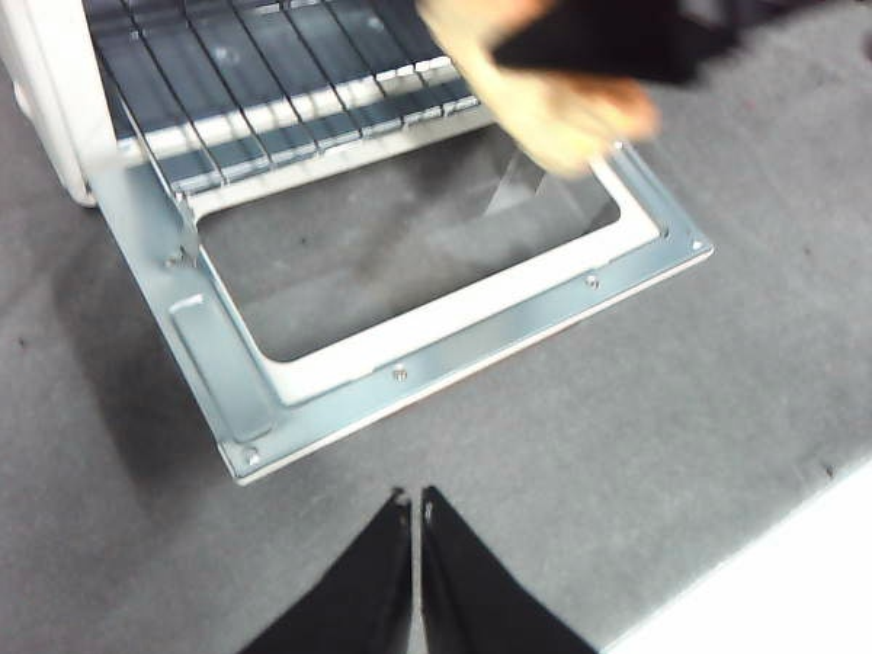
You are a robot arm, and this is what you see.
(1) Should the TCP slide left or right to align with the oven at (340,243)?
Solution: left
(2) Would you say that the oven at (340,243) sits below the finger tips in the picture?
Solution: no
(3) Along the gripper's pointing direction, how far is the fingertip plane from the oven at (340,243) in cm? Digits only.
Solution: 25.6
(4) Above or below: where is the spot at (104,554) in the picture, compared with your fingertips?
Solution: below
